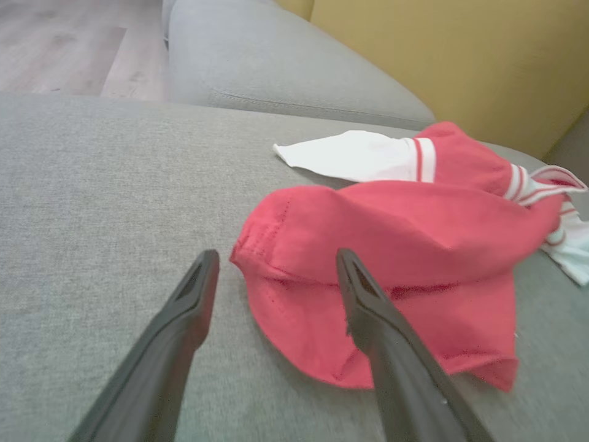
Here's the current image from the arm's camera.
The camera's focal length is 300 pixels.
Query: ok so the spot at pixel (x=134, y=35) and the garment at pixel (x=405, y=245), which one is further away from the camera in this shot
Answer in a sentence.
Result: Between the spot at pixel (x=134, y=35) and the garment at pixel (x=405, y=245), the object deeper in the scene is the spot at pixel (x=134, y=35).
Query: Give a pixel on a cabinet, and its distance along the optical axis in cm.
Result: I can't spot any cabinet.
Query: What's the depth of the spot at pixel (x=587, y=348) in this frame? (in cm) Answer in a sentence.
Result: The camera's distance to the spot at pixel (x=587, y=348) comes out to 20.1 cm.
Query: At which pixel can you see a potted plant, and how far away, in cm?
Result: I can't answer that: there isn't a potted plant in the photo.
